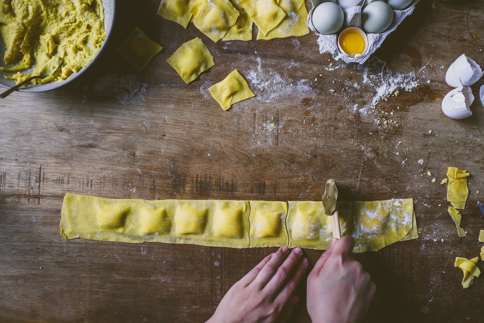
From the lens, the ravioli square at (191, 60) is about 40 centimeters away.
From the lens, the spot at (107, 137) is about 41 centimeters away.
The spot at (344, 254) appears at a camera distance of 37 centimeters.
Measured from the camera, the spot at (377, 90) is 41 centimeters away.
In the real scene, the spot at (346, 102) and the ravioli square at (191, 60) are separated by 23 centimeters, point to point.
